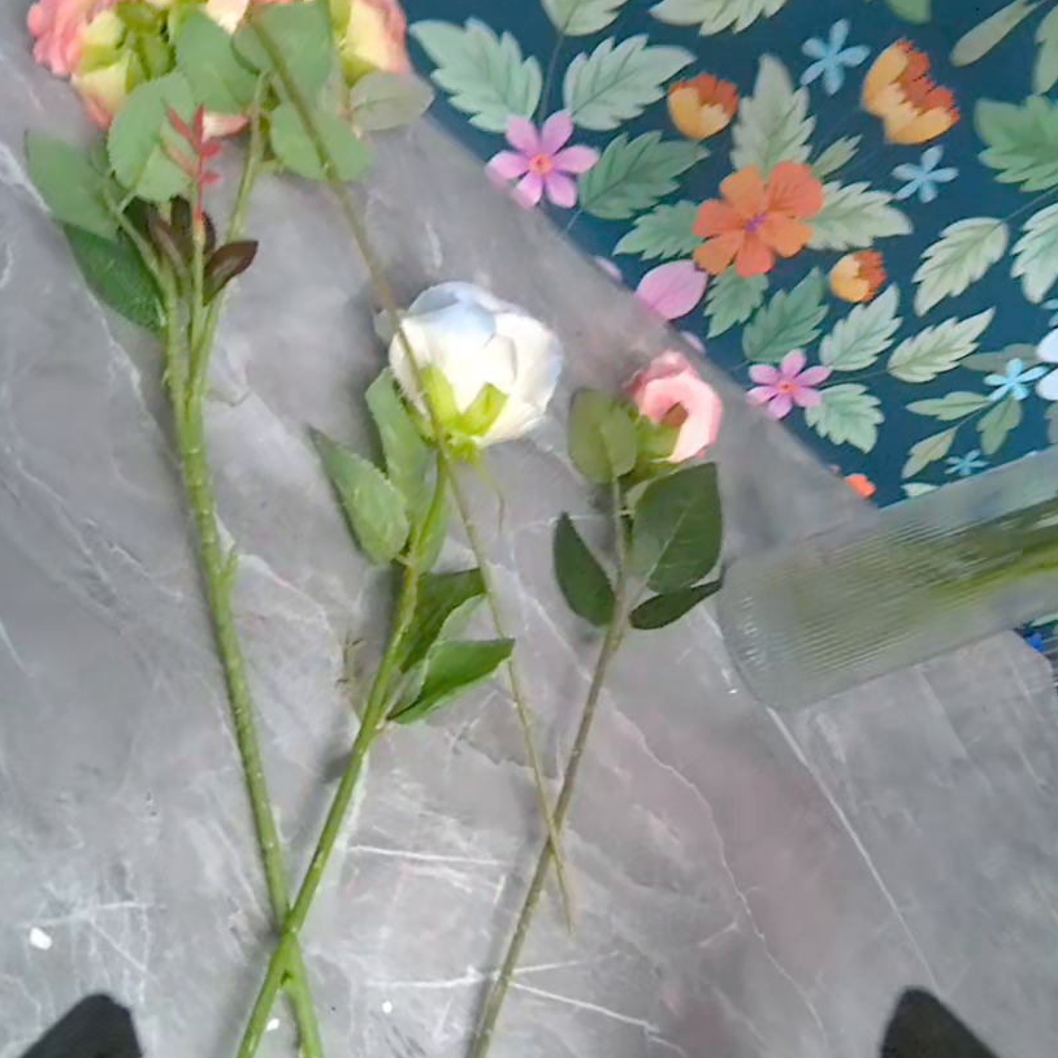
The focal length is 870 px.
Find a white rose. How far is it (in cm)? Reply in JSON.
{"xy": [475, 338], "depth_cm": 34.9}
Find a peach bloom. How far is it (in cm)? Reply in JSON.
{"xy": [673, 398], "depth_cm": 45.6}
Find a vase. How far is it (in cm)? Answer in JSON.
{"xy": [1028, 540], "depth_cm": 39.6}
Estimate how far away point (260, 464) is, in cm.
32.0
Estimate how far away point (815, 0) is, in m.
0.434
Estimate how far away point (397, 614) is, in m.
0.322
